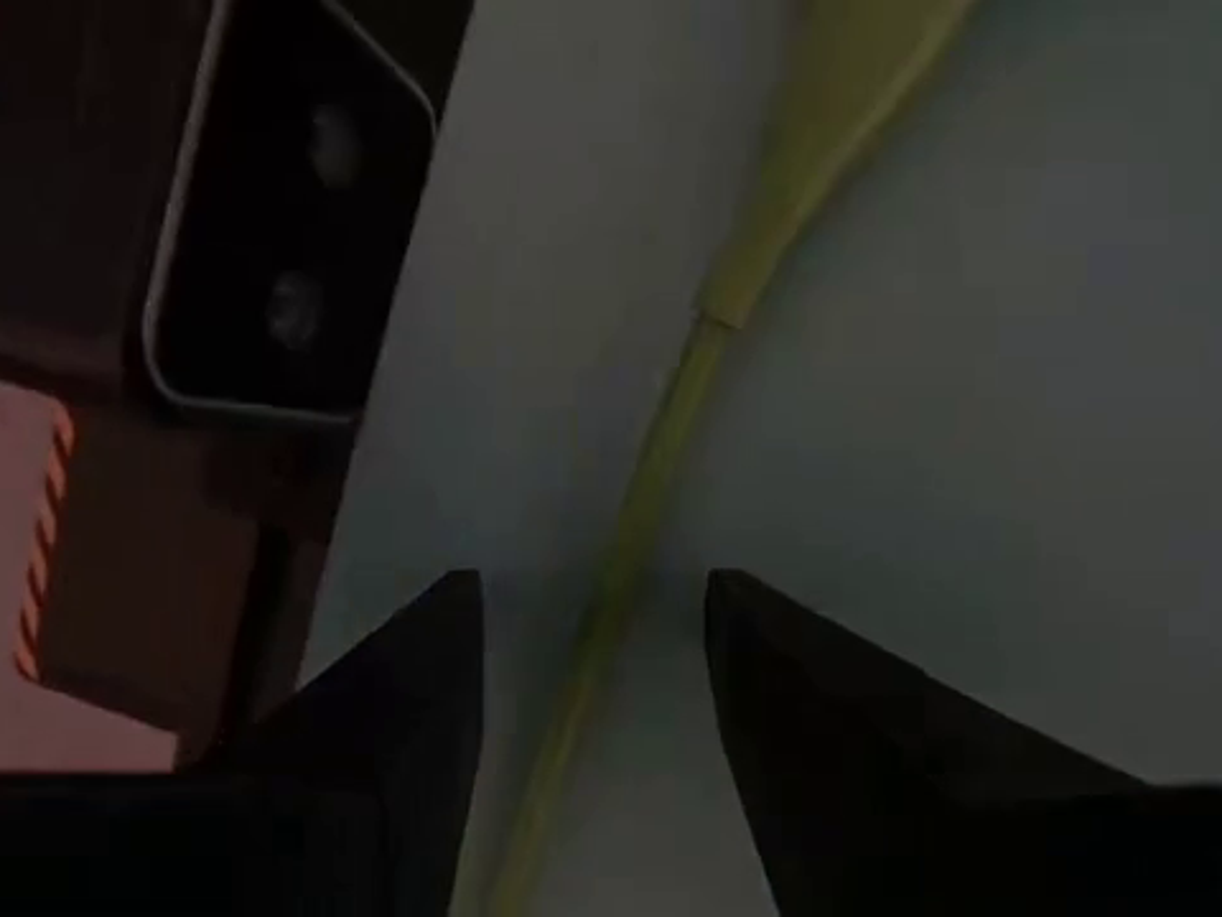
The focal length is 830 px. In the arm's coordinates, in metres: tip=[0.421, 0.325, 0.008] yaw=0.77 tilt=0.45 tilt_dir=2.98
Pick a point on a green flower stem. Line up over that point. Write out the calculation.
Green flower stem: at (650, 485)
Spot straight below the gripper: (605, 601)
Offset right in the image ≈ 0.006 m
Offset up in the image ≈ 0.015 m
Image right, in the arm's axes = (cos(yaw), sin(yaw)) = (cos(0.77), sin(0.77)) = (0.718, 0.696)
Image up, in the arm's axes = (-sin(yaw), cos(yaw)) = (-0.696, 0.718)
Move = offset right * image right + offset up * image up = 0.006 * (0.718, 0.696) + 0.015 * (-0.696, 0.718) = (-0.006, 0.015) m
Target = tip + move = (0.421, 0.325) + (-0.006, 0.015) = (0.415, 0.340) m
Distance to move = sqrt((-0.006)^2 + 0.015^2) = 0.016 m
Already lined up (within 0.02 m)? 0.016 < 0.02, so yes
